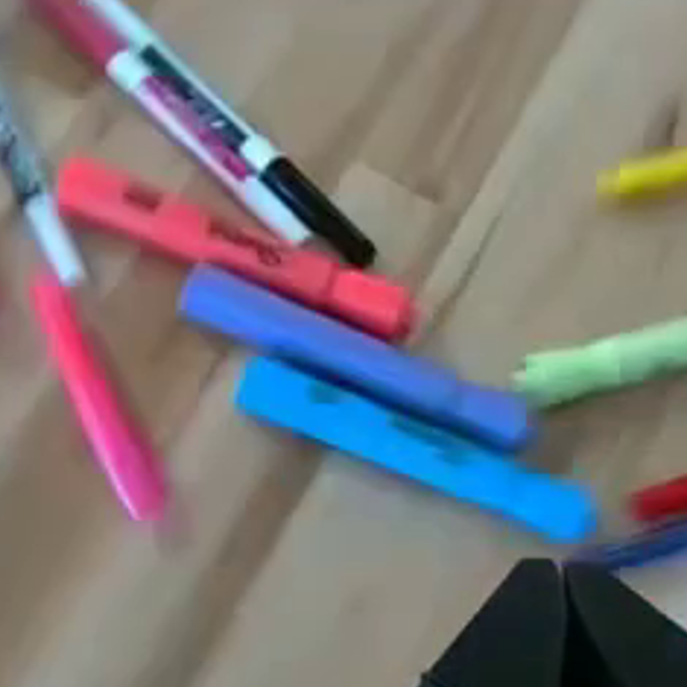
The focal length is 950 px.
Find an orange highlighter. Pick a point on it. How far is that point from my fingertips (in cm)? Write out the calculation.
Where the fingertips would meet: at (574, 613), depth ~ 11.0 cm
Orange highlighter: at (106, 200), depth ~ 30.1 cm
Forward = object depth - fingertip depth = 30.1 - 11.0 = 19.1 cm
Right of the fingertips ~ -13.1 cm
Down from the fingertips ~ -9.8 cm
Total distance = sqrt(forward**2 + right**2 + down**2) = sqrt(19.1**2 + (-13.1)**2 + (-9.8)**2) = 25.1 cm
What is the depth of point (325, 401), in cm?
29.8
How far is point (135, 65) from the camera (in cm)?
31.9
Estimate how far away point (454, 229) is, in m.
0.34
